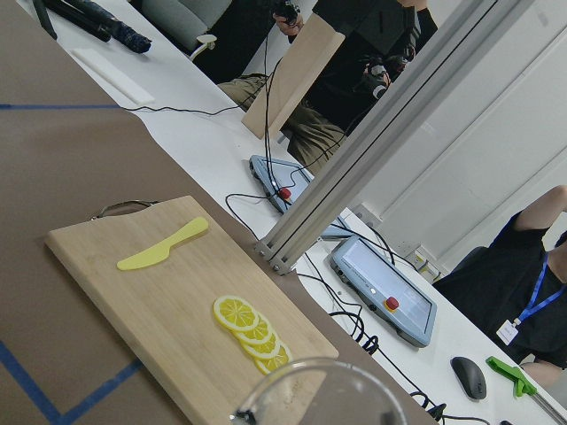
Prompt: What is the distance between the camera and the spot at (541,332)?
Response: about 1482 mm

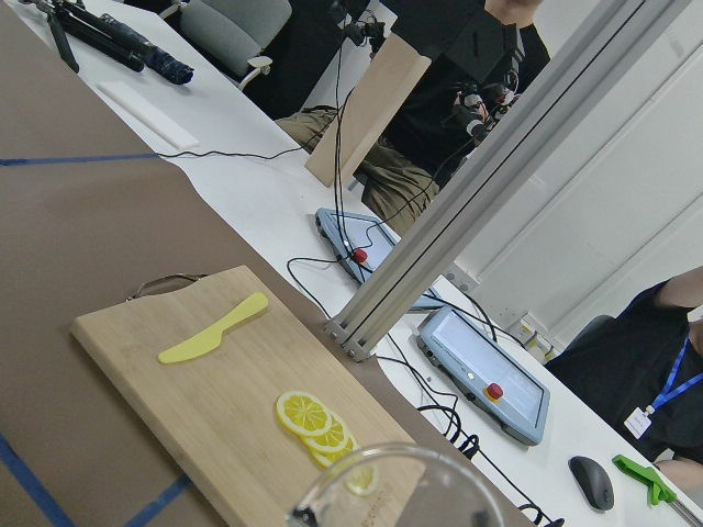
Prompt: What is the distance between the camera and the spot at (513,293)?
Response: about 2500 mm

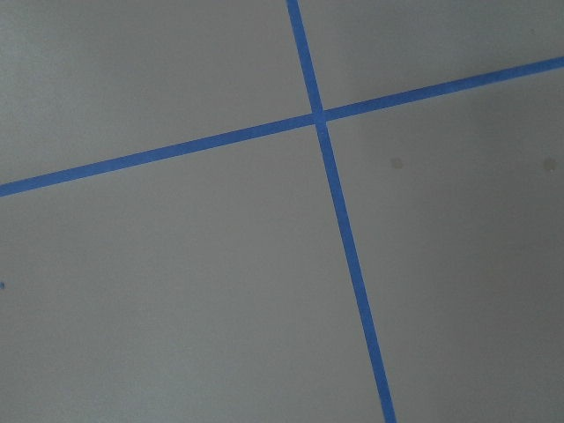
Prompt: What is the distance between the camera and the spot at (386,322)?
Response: about 363 mm

